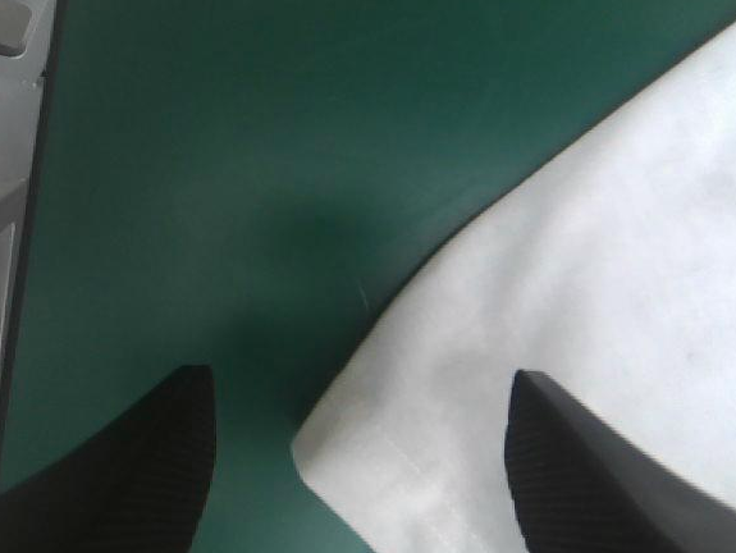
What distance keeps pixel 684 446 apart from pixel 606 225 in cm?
5.6

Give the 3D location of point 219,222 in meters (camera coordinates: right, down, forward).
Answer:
(-0.035, -0.013, 0.147)

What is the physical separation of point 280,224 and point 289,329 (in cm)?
2.5

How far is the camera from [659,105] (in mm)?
149

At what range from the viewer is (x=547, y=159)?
5.90 inches

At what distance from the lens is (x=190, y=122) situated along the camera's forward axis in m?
0.14

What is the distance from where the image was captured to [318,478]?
0.14 meters

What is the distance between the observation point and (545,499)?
0.340 ft

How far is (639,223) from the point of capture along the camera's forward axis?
150 millimetres

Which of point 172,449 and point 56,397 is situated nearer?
point 172,449

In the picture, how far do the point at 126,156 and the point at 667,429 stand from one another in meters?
0.14

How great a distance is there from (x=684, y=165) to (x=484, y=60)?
0.05 meters

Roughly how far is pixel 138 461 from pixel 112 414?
0.07 meters

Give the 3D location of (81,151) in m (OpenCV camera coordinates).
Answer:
(-0.066, -0.029, 0.144)

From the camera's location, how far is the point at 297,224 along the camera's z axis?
14.8 cm

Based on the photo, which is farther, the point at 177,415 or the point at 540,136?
the point at 540,136

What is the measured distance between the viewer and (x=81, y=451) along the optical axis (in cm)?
8.7

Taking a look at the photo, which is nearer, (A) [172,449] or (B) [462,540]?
(A) [172,449]

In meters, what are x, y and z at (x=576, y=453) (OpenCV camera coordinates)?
(0.029, 0.025, 0.092)

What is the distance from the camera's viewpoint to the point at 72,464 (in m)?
0.08

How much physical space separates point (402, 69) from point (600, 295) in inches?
2.77
